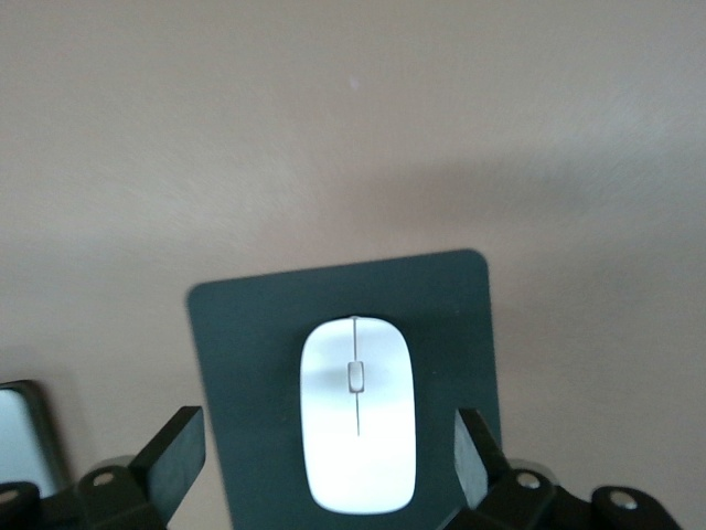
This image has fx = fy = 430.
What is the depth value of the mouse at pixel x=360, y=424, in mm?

217

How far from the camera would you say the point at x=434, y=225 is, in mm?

224

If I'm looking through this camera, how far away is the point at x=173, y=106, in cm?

21.8

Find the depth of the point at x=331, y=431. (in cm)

21.8

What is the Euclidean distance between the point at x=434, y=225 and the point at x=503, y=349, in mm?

78

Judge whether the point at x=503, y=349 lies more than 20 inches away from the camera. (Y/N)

N

